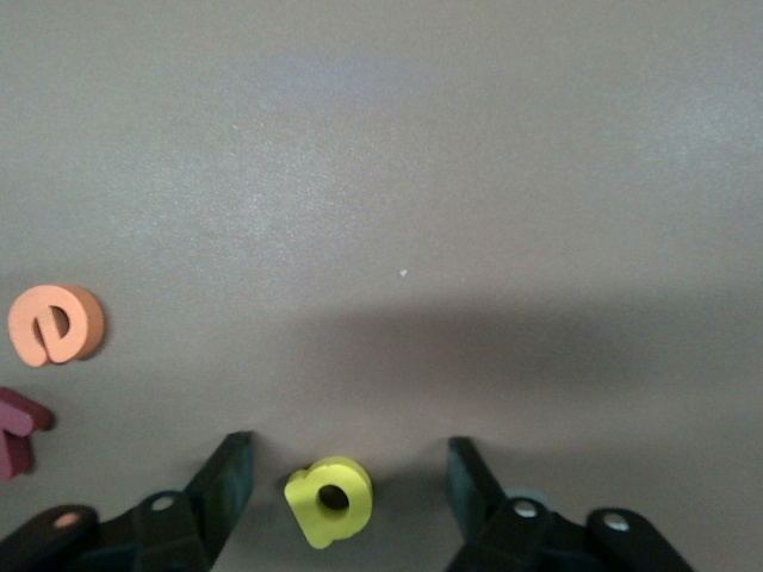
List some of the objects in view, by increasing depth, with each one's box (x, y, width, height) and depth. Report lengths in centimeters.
1. orange foam letter: [8, 285, 97, 82]; 14.3 cm
2. yellow foam letter: [284, 456, 88, 93]; 14.4 cm

